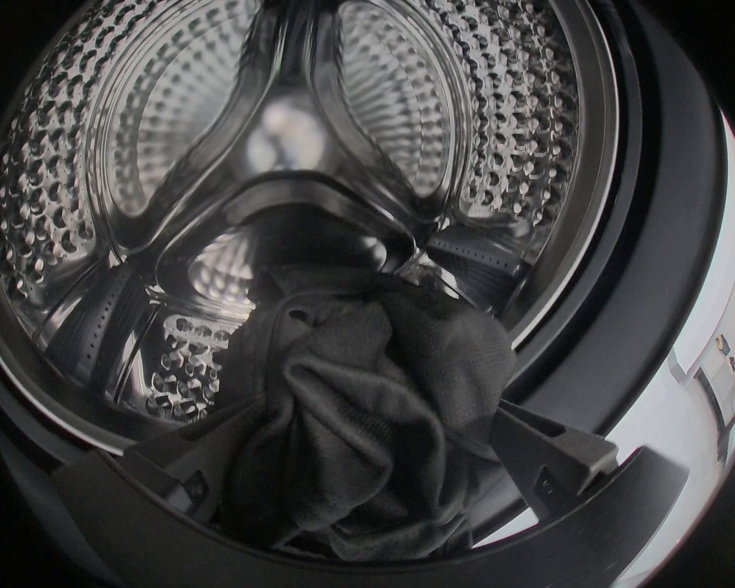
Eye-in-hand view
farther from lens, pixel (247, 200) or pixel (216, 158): pixel (247, 200)
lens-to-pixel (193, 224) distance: 0.175 m
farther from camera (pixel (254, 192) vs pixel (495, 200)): pixel (495, 200)
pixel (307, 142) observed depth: 0.172 m
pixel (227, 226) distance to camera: 0.196 m
